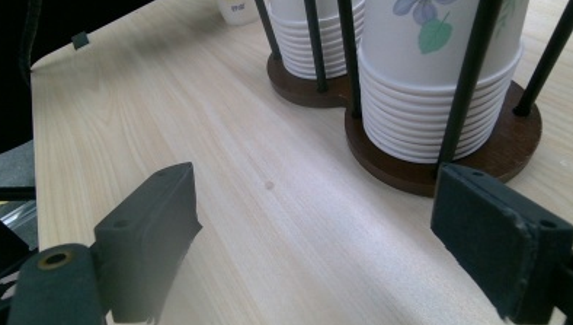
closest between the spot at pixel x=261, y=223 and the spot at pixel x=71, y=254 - The spot at pixel x=71, y=254.
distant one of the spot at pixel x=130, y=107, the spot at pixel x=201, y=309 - The spot at pixel x=130, y=107.
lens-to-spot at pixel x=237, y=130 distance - 24 centimeters.
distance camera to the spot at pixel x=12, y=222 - 123 centimeters.
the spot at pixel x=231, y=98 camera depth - 27 centimeters.
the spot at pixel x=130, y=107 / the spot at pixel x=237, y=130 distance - 13 centimeters.
